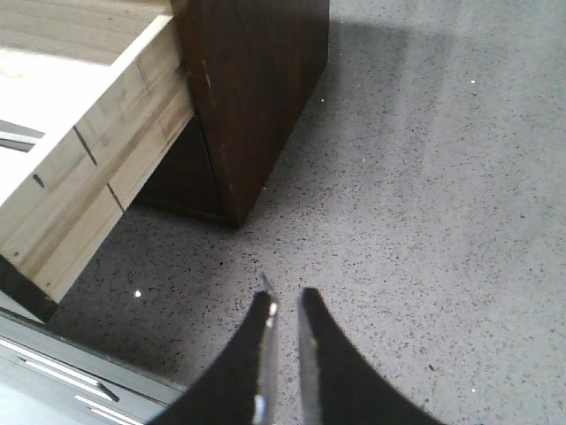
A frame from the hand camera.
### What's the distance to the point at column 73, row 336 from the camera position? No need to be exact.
30 cm

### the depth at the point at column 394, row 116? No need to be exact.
43 cm

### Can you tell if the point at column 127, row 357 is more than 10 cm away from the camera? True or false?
true

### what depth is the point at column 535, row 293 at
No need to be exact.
30 cm

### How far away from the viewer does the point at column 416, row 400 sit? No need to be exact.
26 cm

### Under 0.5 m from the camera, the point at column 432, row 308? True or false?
true

